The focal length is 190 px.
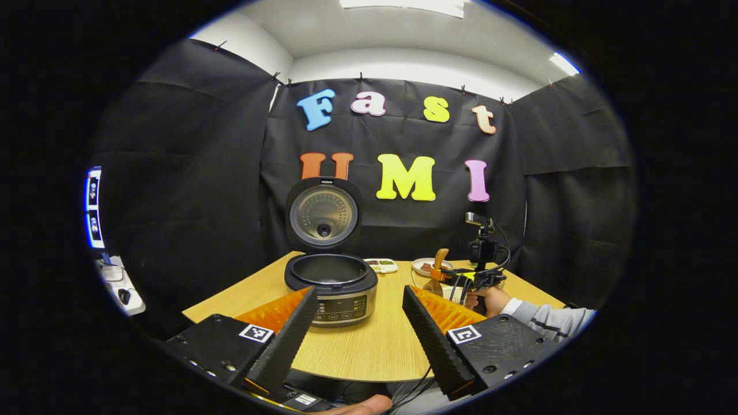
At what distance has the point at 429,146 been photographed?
1.044 metres

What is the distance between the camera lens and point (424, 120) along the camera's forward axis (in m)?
1.040

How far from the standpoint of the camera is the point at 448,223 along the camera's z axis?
1.021 meters

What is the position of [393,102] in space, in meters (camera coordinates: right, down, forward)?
(0.167, -0.811, 1.033)

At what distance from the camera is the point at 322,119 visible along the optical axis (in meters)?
1.037

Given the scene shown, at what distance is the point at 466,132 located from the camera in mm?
1015

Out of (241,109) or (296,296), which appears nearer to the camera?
(296,296)

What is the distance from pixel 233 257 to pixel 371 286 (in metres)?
0.891

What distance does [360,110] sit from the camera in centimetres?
103.1

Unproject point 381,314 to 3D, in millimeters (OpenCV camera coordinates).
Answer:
(37, 332, 428)

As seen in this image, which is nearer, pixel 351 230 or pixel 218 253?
pixel 351 230

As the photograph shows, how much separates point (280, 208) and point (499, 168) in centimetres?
146.6

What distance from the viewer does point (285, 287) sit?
0.515m

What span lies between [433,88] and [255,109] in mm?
1252

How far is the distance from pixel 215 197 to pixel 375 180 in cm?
90.9

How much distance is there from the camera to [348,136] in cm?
104.4

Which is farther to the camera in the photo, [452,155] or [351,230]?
[452,155]

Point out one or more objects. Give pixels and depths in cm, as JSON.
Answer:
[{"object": "small divided dish", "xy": [380, 265], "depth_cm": 82.6}, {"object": "rice cooker", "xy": [331, 285], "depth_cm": 35.3}]
